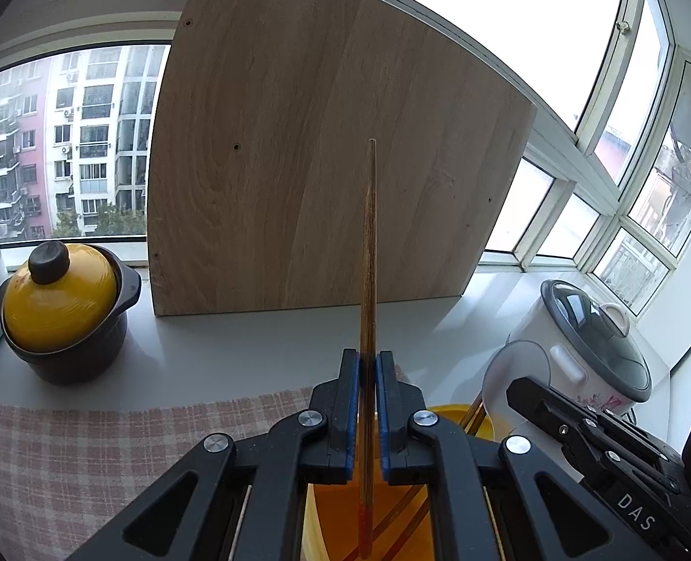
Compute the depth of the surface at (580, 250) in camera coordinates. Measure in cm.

About 118.2 cm

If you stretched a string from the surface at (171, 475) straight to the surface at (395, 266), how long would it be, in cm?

About 43.0 cm

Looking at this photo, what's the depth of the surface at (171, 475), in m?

About 0.053 m

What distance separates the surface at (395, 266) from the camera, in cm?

About 46.0 cm

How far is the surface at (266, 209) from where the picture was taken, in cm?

About 32.2 cm

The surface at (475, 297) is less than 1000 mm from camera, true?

Yes

